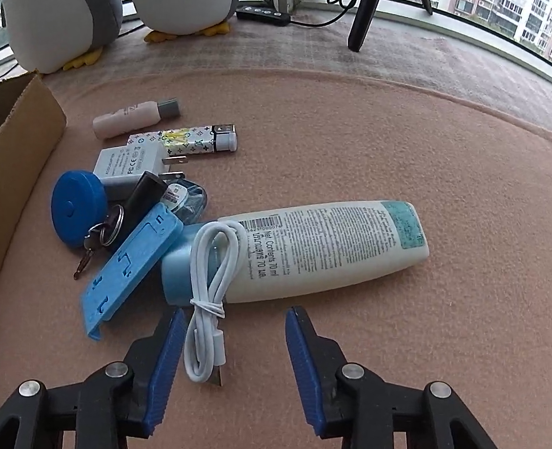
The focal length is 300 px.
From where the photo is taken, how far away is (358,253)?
143mm

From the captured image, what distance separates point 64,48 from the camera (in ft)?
0.85

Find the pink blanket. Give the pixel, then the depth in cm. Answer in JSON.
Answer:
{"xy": [428, 360], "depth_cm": 13.9}

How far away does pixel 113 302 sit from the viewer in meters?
0.13

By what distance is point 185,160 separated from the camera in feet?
0.61

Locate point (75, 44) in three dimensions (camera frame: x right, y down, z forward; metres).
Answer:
(-0.237, -0.230, 0.263)

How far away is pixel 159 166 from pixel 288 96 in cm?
12.2

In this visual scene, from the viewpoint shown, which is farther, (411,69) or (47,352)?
(411,69)

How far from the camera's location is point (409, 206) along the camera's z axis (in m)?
0.16

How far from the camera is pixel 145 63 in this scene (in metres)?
0.27

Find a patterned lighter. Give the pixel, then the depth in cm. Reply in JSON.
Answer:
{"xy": [184, 140], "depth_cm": 19.6}

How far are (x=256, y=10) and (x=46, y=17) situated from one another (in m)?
0.26

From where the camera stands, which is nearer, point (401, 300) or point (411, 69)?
point (401, 300)

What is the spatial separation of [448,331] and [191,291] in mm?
145

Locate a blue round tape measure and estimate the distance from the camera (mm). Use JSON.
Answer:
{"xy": [76, 209], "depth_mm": 154}

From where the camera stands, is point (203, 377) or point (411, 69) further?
point (411, 69)

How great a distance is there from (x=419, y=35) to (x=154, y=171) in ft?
1.26

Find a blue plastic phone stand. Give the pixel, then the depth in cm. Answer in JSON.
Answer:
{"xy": [130, 272], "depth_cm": 13.4}

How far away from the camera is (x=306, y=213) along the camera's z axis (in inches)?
6.01

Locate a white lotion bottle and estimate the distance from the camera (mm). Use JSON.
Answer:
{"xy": [330, 248], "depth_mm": 142}

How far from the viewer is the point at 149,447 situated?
0.375ft

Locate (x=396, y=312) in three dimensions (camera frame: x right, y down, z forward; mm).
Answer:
(68, 47, 153)

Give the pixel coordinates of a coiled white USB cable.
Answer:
[208,311]
